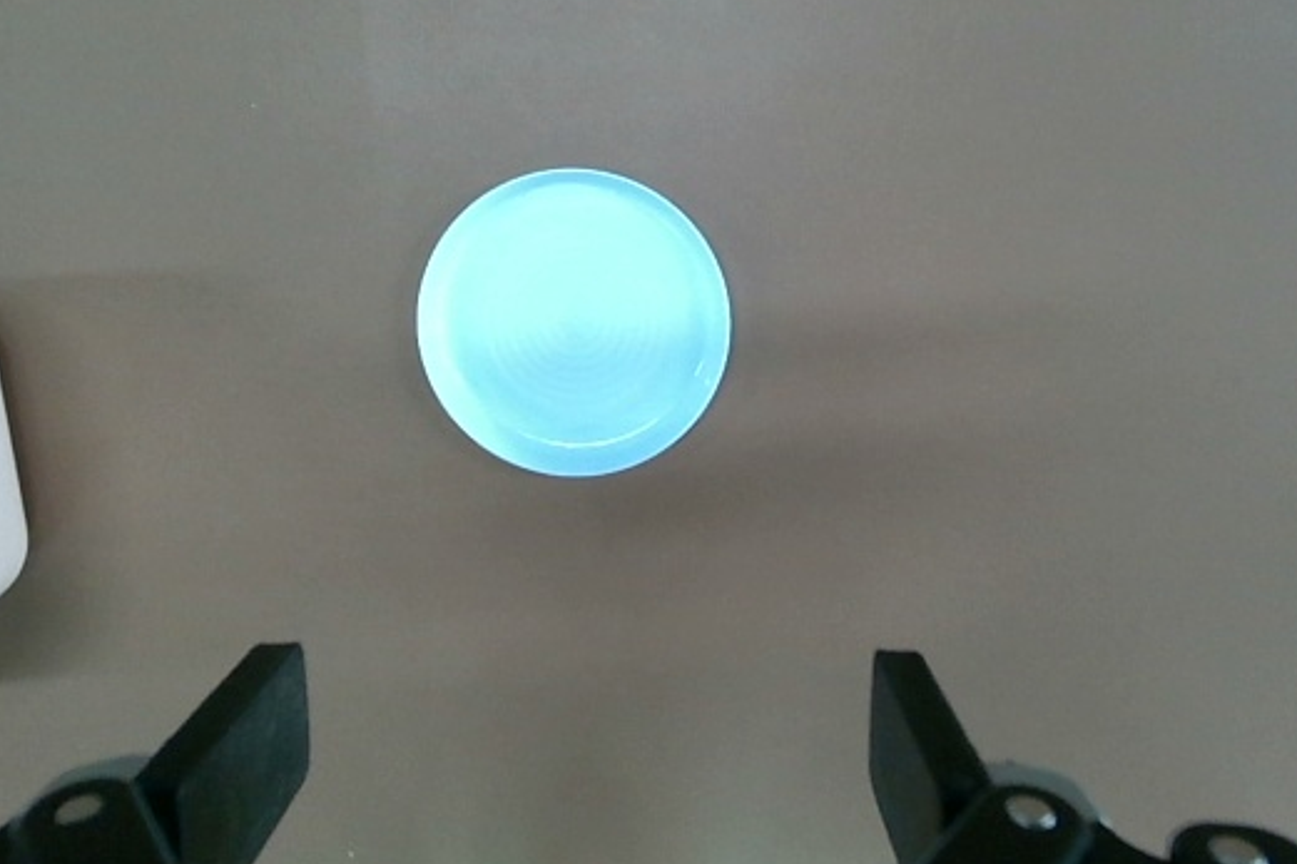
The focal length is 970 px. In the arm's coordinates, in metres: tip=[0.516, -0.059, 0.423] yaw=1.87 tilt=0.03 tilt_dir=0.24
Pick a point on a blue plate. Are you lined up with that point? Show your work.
Blue plate: pixel (571, 292)
Spot straight below the gripper: (639, 321)
Gap right in the image ≈ -0.041 m
Gap up in the image ≈ 0.018 m
Image right, in the arm's axes = (cos(yaw), sin(yaw)) = (cos(1.87), sin(1.87)) = (-0.295, 0.956)
Image up, in the arm's axes = (-sin(yaw), cos(yaw)) = (-0.956, -0.295)
Move = gap right × image right + gap up × image up = -0.041 × (-0.295, 0.956) + 0.018 × (-0.956, -0.295) = (-0.005, -0.045) m
New position = tip + move = (0.516, -0.059) + (-0.005, -0.045) = (0.511, -0.104) m
Distance to move = √((-0.005)² + (-0.045)²) = 0.045 m
Lined up (within 0.02 m)? 0.045 ≥ 0.02, so no
